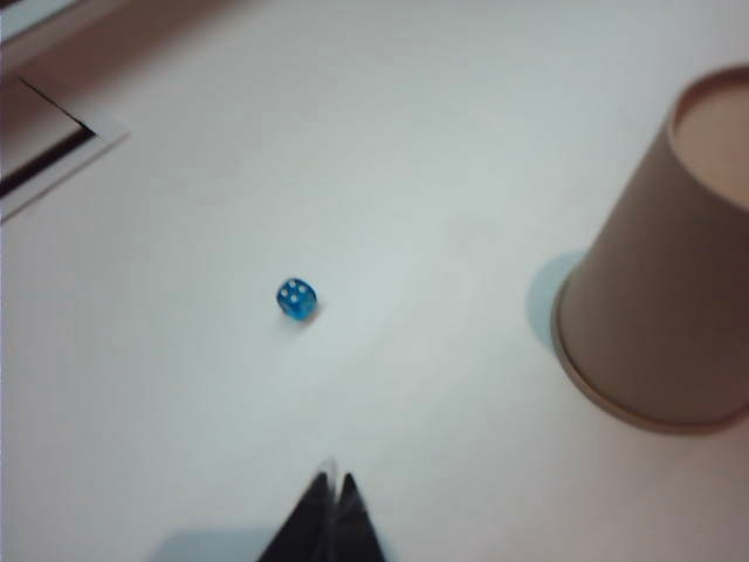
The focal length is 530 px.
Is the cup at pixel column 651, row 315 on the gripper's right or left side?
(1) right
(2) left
1

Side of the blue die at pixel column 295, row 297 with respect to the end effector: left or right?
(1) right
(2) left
2

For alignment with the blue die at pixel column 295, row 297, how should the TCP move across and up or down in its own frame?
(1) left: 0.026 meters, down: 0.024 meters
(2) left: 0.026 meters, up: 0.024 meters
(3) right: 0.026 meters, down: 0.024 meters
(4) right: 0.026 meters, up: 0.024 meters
1

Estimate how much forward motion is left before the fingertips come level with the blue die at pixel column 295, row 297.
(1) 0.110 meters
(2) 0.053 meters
1

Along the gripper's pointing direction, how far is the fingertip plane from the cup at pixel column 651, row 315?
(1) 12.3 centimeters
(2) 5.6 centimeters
2

